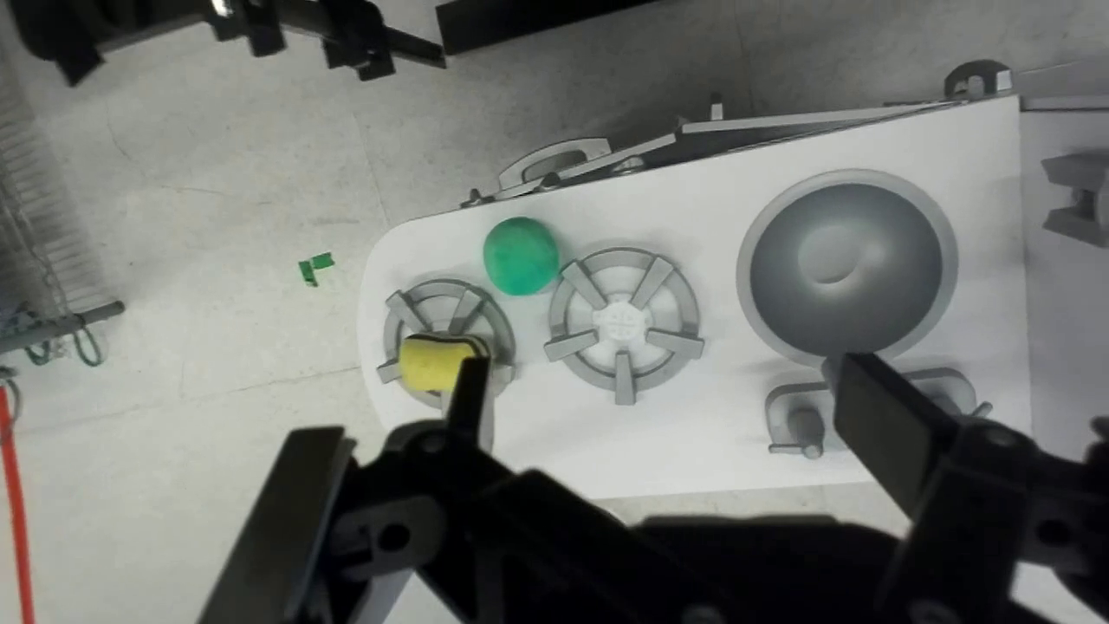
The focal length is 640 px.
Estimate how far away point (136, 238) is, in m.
1.273
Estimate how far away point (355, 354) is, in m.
1.237
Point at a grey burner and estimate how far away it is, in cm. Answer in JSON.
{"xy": [629, 328], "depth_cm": 57.8}
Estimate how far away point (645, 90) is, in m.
0.977
